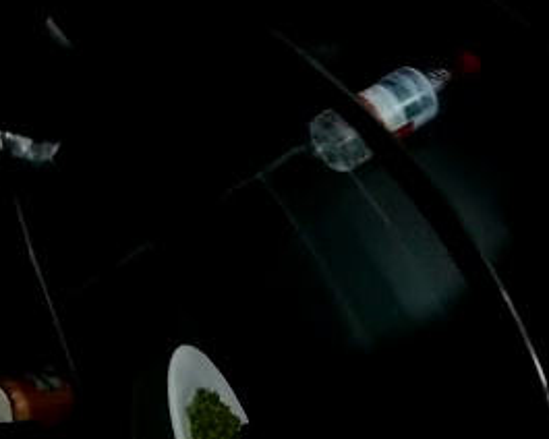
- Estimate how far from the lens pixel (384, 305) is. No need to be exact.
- It's roughly 31 centimetres from the lens.
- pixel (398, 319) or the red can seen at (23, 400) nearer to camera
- The red can seen at (23, 400) is closest.
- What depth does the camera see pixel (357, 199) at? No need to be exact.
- It's 34 centimetres away.
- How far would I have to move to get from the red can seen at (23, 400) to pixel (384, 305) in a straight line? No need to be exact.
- approx 33 centimetres
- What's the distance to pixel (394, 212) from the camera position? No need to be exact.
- The depth is 33 centimetres.
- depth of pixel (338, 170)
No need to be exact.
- The depth is 35 centimetres.
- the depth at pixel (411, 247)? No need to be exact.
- Somewhere near 32 centimetres.
